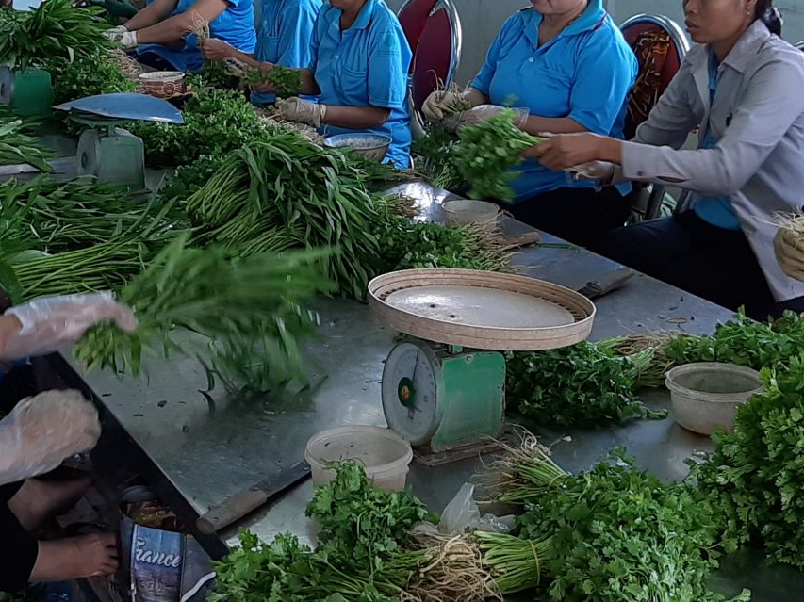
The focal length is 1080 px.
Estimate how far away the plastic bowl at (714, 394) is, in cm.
187.9
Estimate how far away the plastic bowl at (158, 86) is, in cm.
449.2
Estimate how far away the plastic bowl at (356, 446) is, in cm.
177.6
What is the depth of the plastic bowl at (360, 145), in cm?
338.5
